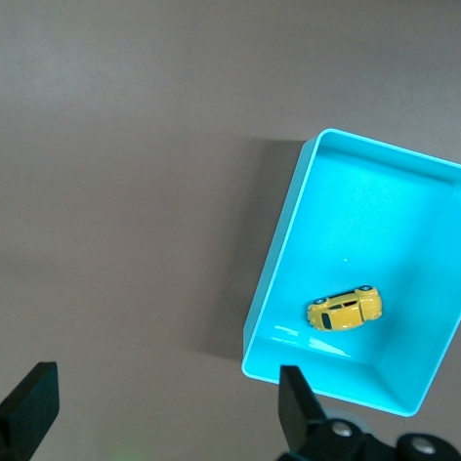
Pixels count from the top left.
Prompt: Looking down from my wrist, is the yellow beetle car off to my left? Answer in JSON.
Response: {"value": false}

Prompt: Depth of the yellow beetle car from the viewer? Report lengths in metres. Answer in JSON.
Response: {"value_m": 0.529}

